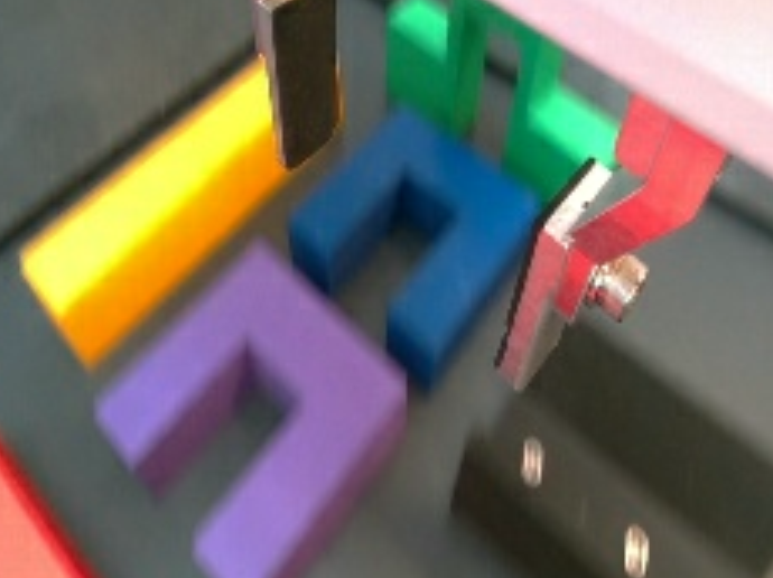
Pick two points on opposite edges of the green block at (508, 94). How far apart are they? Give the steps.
Real span: about 15.7 cm
Edges: (391, 16), (611, 164)
Apparent span = sqrt((611 - 391)^2 + (164 - 16)^2) = 265 px
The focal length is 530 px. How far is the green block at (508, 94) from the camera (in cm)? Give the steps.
Depth = focal length * real span / apparent span = 530 * 15.7 / 265 = 31.4 cm
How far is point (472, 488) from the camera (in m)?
0.22
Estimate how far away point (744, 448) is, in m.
0.22
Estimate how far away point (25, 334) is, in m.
0.28
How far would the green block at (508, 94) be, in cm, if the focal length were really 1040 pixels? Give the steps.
Depth = focal length * real span / apparent span = 1040 * 15.7 / 265 = 61.6 cm
